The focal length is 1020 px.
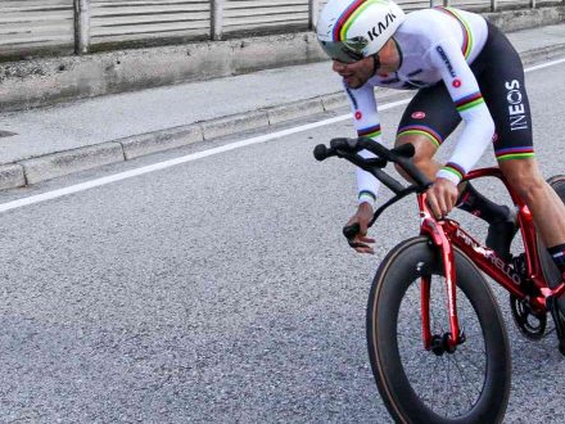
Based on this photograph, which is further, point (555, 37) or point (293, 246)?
point (555, 37)

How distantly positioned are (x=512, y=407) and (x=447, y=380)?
58 centimetres

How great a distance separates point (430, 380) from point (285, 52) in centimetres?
1074

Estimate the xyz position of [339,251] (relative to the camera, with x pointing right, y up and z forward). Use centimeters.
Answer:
(34, -24, 610)

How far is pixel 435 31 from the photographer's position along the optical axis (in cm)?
370

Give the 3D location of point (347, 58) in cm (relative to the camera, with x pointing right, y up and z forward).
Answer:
(23, 54, 356)

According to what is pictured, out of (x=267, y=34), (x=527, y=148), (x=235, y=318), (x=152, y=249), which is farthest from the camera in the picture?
(x=267, y=34)

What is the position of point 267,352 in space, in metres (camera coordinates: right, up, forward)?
(-0.07, -0.63, 4.56)

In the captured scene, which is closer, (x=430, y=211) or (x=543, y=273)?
(x=430, y=211)

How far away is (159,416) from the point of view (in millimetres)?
3949

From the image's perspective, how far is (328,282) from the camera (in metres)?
5.53

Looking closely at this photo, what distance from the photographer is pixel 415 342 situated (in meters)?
3.61

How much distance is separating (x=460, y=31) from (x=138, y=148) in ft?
17.5

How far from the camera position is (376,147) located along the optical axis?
10.7ft

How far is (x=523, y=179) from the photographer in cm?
408

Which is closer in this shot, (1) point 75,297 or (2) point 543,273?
(2) point 543,273

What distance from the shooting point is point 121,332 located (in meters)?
4.83

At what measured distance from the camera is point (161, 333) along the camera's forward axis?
4.81 meters

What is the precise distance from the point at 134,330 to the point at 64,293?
71 cm

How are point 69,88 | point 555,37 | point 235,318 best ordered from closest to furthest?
point 235,318 → point 69,88 → point 555,37

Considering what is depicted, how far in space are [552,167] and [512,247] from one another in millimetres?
4076

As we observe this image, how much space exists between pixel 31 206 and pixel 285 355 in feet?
10.9

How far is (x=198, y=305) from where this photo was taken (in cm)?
519
